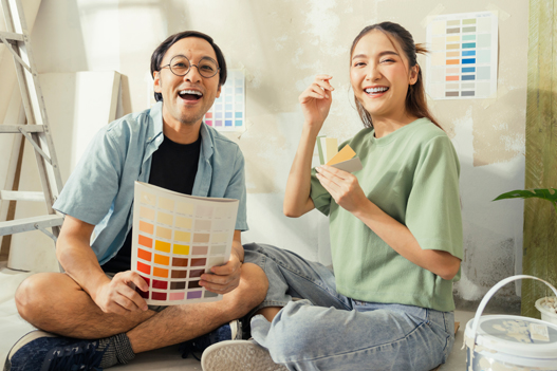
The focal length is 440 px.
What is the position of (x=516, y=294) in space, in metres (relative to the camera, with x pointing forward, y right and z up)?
(1.86, 0.99, -0.45)

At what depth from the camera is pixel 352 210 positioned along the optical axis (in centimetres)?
127

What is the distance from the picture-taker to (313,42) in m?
2.04

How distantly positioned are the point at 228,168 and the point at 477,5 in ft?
4.02

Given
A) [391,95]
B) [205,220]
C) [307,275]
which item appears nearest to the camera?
[205,220]

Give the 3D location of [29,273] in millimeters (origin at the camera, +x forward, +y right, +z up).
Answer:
(2323, -1317, -462)

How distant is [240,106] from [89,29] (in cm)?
99

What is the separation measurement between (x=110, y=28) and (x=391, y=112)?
167 cm

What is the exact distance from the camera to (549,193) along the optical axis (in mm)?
1481

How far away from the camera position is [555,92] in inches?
67.1

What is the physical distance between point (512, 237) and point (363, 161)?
2.72 feet

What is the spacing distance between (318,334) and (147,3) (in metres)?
1.90

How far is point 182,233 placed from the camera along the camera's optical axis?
0.98 metres

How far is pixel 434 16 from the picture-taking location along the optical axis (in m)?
1.85

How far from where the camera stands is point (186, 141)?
155 centimetres

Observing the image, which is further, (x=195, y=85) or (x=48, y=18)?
(x=48, y=18)

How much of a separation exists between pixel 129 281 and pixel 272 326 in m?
0.41

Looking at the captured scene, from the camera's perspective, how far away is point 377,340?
121 cm

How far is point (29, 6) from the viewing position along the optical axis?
90.3 inches

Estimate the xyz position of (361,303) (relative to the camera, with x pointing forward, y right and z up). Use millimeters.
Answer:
(1402, 263, -372)

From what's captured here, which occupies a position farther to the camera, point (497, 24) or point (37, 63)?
point (37, 63)

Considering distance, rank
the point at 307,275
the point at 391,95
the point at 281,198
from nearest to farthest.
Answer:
the point at 391,95
the point at 307,275
the point at 281,198
